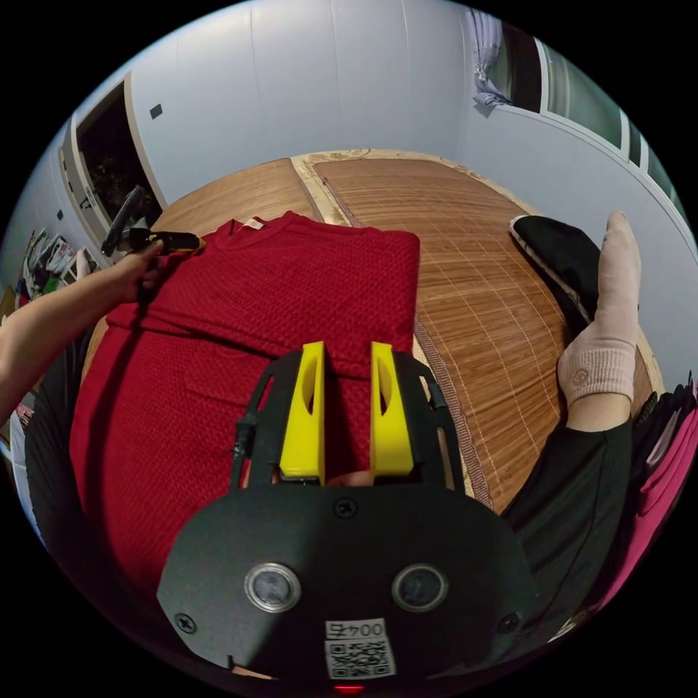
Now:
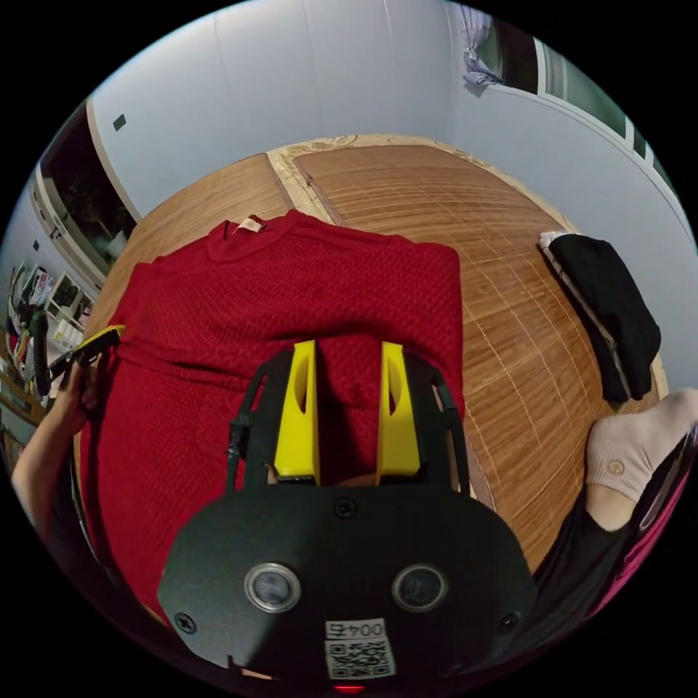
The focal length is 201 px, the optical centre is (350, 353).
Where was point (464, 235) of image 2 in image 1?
[441, 220]
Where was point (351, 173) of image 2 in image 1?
[359, 178]
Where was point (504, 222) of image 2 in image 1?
[481, 216]
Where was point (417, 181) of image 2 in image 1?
[413, 186]
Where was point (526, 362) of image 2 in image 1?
[481, 295]
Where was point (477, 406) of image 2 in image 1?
[434, 312]
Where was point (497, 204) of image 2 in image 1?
[480, 205]
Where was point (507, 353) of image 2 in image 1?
[463, 286]
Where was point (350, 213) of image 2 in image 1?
[354, 203]
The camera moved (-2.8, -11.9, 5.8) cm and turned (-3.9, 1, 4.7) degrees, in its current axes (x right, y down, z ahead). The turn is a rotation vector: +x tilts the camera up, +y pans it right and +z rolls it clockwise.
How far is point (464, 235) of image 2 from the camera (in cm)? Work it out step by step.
Same point in image 1: (441, 220)
Lens distortion: too large to triangulate
Estimated depth ~ 26.5 cm
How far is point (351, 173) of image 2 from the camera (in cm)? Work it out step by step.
Same point in image 1: (359, 178)
Lens distortion: too large to triangulate
Estimated depth ~ 39.7 cm
